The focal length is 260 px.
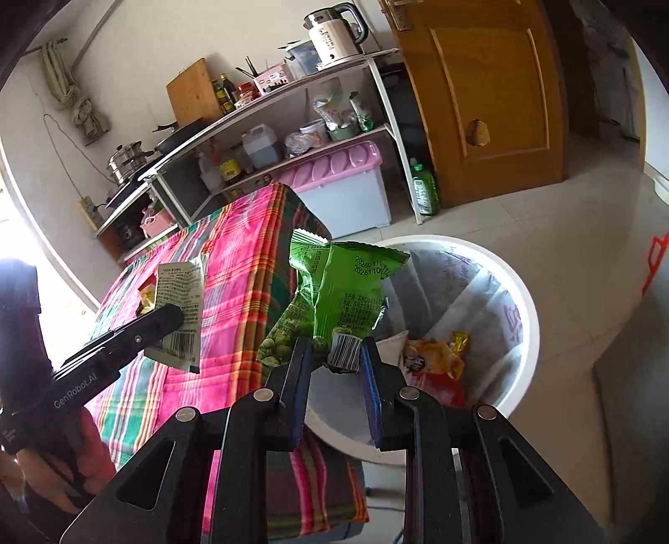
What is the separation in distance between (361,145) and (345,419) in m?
1.191

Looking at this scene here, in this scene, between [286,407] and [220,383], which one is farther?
[220,383]

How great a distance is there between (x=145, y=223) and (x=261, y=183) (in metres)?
0.670

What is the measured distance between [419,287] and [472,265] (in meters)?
0.085

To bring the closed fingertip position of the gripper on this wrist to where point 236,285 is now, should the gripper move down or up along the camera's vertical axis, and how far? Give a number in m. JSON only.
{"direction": "up", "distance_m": 0.033}

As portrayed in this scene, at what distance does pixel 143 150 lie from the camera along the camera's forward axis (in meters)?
1.173

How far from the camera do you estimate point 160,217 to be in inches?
40.45

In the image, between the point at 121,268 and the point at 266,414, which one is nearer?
the point at 266,414

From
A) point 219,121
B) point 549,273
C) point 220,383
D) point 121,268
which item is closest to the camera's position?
point 220,383

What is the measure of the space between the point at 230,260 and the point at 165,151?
1.064 meters

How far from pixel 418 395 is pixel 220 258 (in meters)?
0.343

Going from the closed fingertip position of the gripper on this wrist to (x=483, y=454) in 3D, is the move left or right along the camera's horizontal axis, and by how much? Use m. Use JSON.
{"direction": "right", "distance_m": 0.040}

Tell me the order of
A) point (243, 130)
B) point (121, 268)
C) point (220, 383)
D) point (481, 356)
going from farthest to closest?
1. point (121, 268)
2. point (243, 130)
3. point (481, 356)
4. point (220, 383)

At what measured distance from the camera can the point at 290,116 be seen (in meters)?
1.131

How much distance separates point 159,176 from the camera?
91.3 cm

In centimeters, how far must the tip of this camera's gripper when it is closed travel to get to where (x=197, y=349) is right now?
9.2

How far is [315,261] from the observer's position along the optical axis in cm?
12.5

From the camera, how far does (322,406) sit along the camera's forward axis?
21.1 cm

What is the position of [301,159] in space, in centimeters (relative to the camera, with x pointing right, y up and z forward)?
(-15.6, 61.2, 118.6)

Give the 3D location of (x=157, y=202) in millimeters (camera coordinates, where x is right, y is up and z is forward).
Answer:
(-868, 393, 1016)

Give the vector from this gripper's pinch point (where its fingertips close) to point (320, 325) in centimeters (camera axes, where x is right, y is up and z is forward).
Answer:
(-0.7, 1.6, -1.1)

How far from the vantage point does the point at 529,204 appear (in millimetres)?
891

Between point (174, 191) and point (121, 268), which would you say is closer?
point (174, 191)

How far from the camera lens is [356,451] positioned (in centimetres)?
15.7

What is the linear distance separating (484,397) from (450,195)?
1.015 m

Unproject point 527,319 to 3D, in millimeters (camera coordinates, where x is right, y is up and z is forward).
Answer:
(165, -32, 171)

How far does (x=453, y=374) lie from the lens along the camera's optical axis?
11.09 inches
